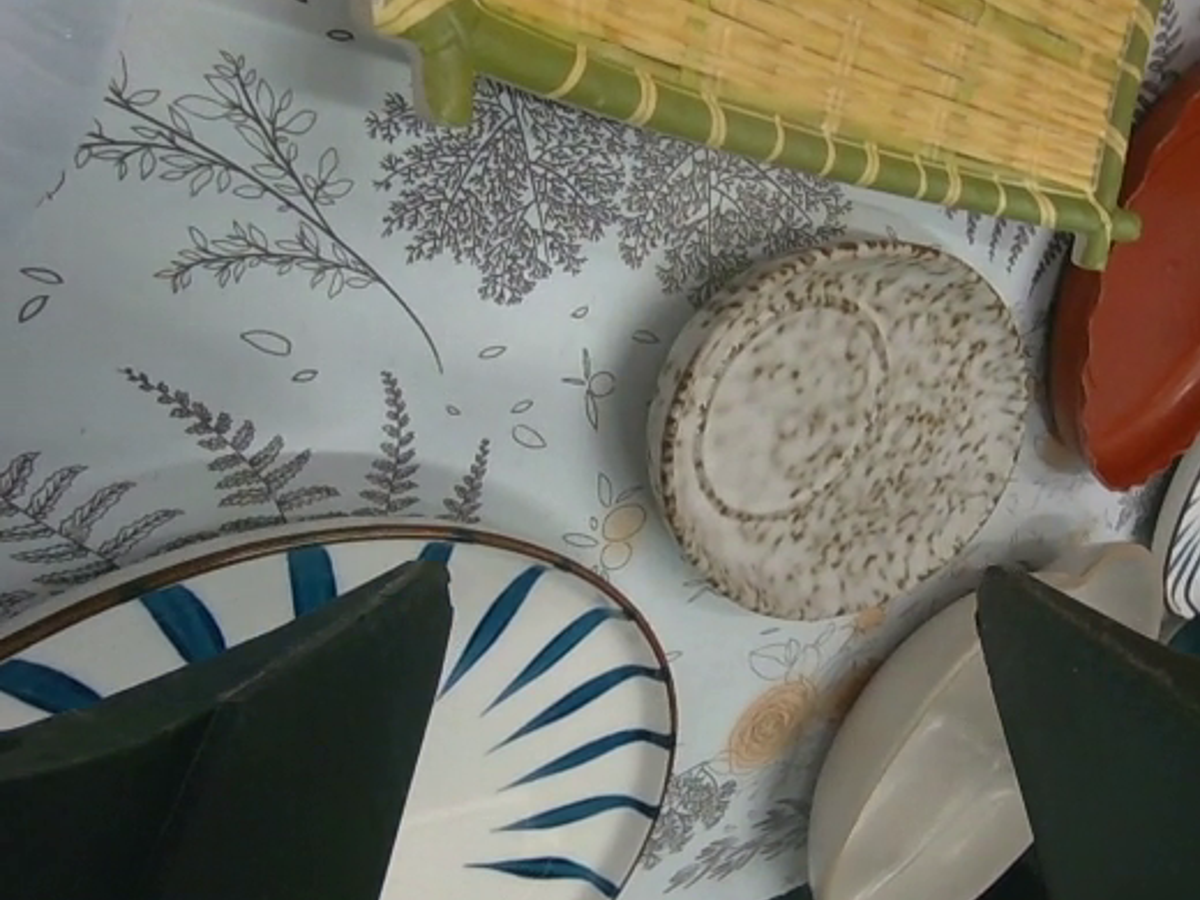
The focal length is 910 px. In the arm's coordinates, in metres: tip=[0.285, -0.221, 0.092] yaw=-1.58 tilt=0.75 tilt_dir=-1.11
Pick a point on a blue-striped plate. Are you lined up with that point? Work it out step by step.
Blue-striped plate: pixel (545, 755)
Going straight down, the gripper lands at: (501, 418)
Offset right in the picture ≈ -0.004 m
Offset up in the picture ≈ -0.100 m
Picture right, in the arm's axes = (cos(yaw), sin(yaw)) = (cos(-1.58), sin(-1.58)) = (-0.009, -1.000)
Picture up, in the arm's axes = (-sin(yaw), cos(yaw)) = (1.000, -0.009)
Move = offset right * picture right + offset up * picture up = -0.004 * (-0.009, -1.000) + (-0.100) * (1.000, -0.009) = (-0.100, 0.005) m
Target = tip + move = (0.285, -0.221) + (-0.100, 0.005) = (0.185, -0.216) m
Length of the move = sqrt((-0.100)^2 + 0.005^2) = 0.100 m
Lined up (within 0.02 m)? 0.100 >= 0.02, so no
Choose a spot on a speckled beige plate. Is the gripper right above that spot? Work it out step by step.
Speckled beige plate: pixel (838, 409)
Going straight down, the gripper lands at: (501, 418)
Offset right in the picture ≈ 0.096 m
Offset up in the picture ≈ -0.026 m
Picture right, in the arm's axes = (cos(yaw), sin(yaw)) = (cos(-1.58), sin(-1.58)) = (-0.009, -1.000)
Picture up, in the arm's axes = (-sin(yaw), cos(yaw)) = (1.000, -0.009)
Move = offset right * picture right + offset up * picture up = 0.096 * (-0.009, -1.000) + (-0.026) * (1.000, -0.009) = (-0.027, -0.096) m
Target = tip + move = (0.285, -0.221) + (-0.027, -0.096) = (0.258, -0.317) m
Length of the move = sqrt((-0.027)^2 + (-0.096)^2) = 0.100 m
Lined up (within 0.02 m)? 0.100 >= 0.02, so no
